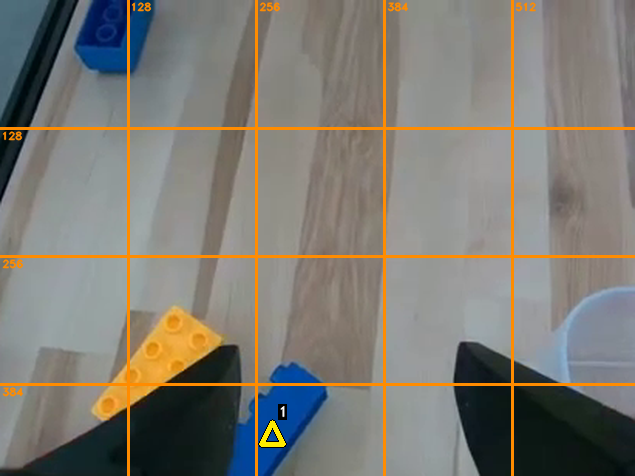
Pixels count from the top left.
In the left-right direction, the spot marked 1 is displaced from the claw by 23 millimetres to the left.
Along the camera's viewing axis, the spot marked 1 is 214 millimetres out.
